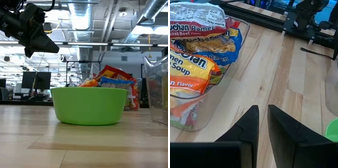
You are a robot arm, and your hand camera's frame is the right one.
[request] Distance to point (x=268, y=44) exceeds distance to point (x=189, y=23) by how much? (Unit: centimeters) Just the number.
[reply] 28.1
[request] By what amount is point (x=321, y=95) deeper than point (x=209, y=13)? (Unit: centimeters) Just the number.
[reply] 13.4
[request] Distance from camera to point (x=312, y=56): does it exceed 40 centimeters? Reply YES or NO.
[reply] YES.
